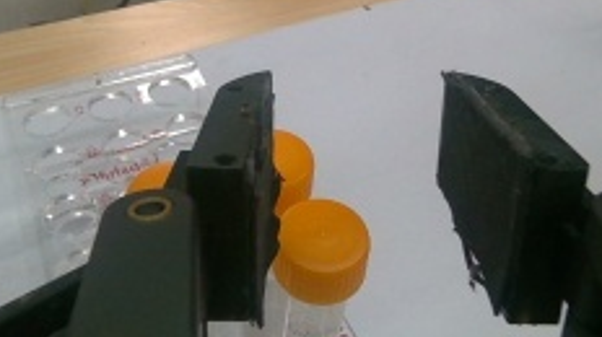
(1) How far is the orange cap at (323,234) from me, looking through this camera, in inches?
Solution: The orange cap at (323,234) sits about 4.7 inches away.
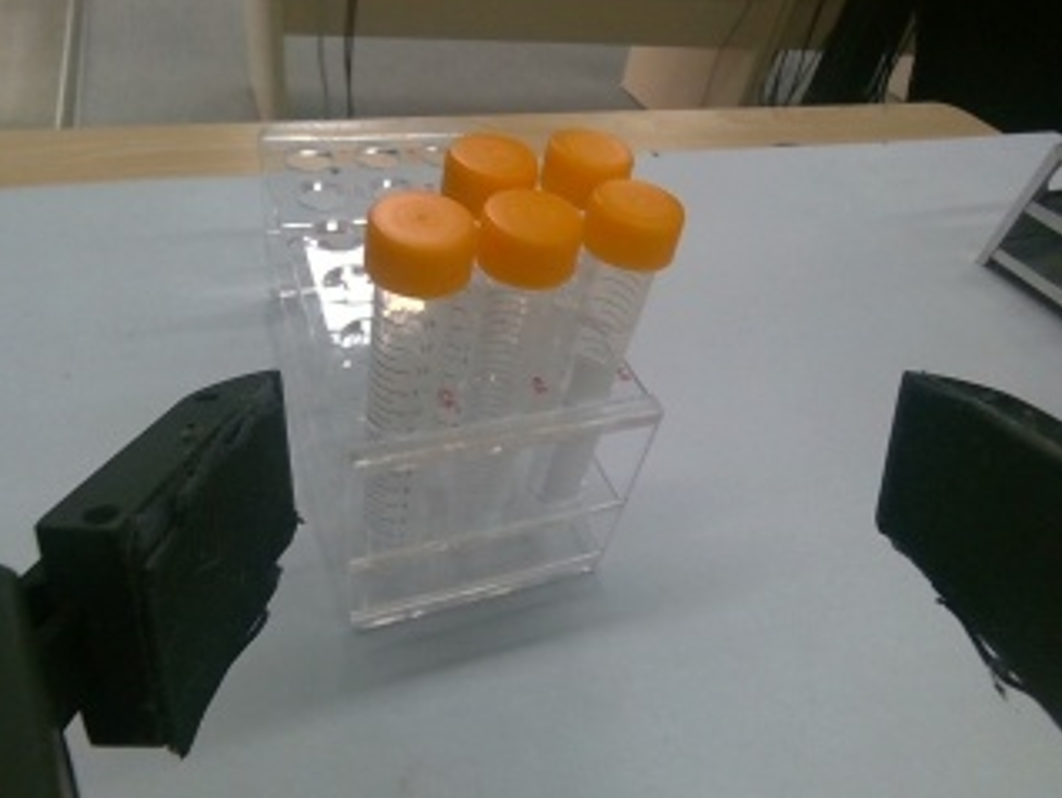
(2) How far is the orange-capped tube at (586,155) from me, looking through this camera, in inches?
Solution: The orange-capped tube at (586,155) sits about 6.5 inches away.
